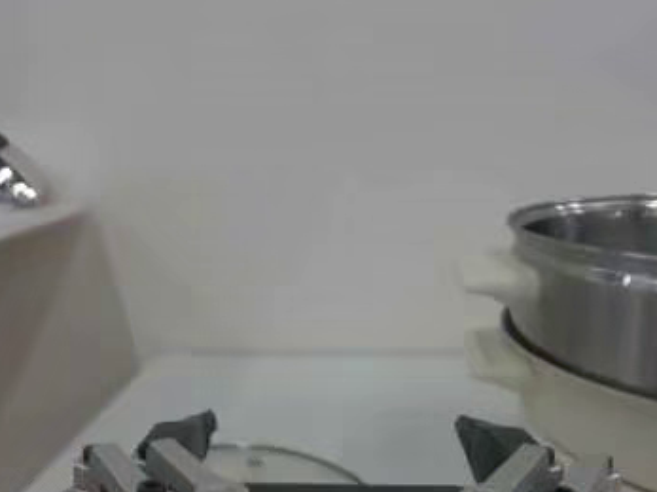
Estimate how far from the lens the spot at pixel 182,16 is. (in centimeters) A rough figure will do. Roughly 75 centimeters.
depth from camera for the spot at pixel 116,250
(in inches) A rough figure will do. Looks like 32 inches.
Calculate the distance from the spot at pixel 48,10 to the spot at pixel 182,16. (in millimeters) Looks like 169 millimeters.
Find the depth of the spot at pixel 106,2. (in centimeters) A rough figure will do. Looks like 75 centimeters.
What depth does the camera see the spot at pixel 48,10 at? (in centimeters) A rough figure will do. It's 76 centimeters away.
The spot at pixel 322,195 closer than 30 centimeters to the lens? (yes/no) no
